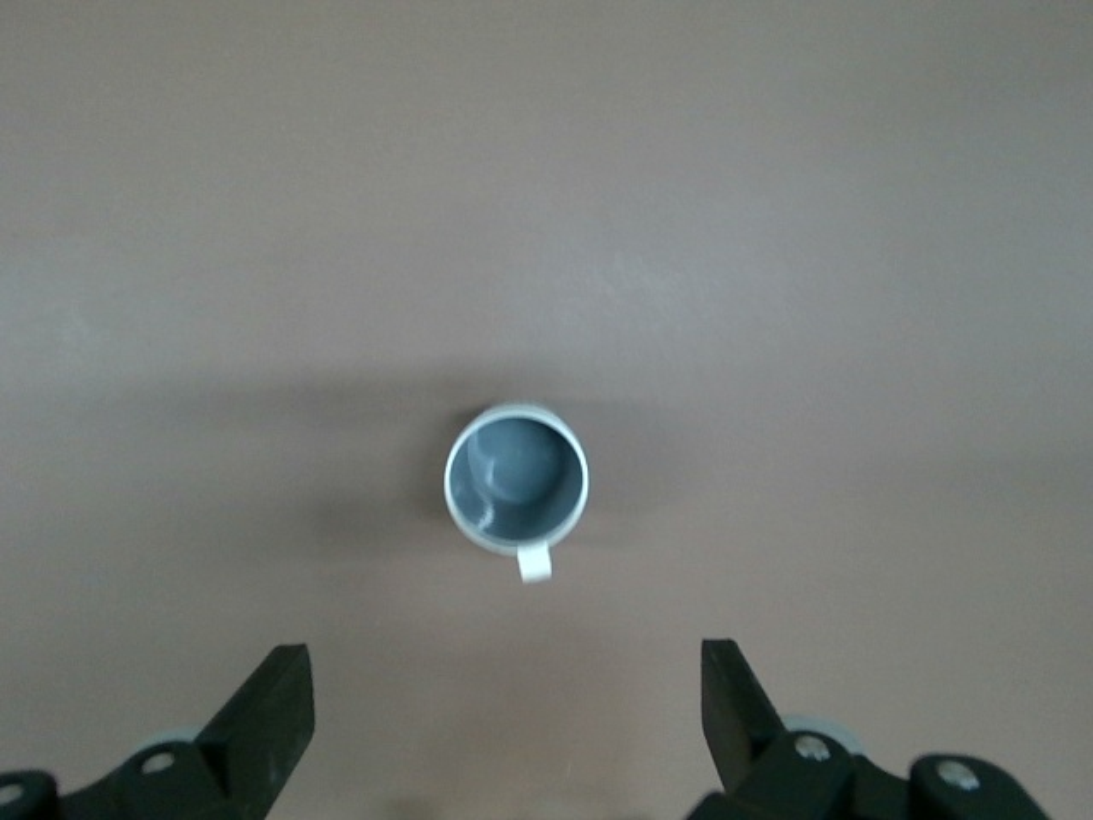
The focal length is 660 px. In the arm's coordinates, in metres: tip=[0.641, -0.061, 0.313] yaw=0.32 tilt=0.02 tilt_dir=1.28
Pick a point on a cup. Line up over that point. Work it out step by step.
Cup: at (514, 479)
Spot straight below the gripper: (525, 457)
Gap right in the picture ≈ -0.007 m
Gap up in the picture ≈ -0.016 m
Picture right, in the arm's axes = (cos(yaw), sin(yaw)) = (cos(0.32), sin(0.32)) = (0.949, 0.315)
Picture up, in the arm's axes = (-sin(yaw), cos(yaw)) = (-0.315, 0.949)
Move = gap right · picture right + gap up · picture up = -0.007 · (0.949, 0.315) + (-0.016) · (-0.315, 0.949) = (-0.002, -0.017) m
Target = tip + move = (0.641, -0.061) + (-0.002, -0.017) = (0.639, -0.078) m
Distance to move = √((-0.002)² + (-0.017)²) = 0.017 m
Already lined up (within 0.02 m)? 0.017 < 0.02, so yes
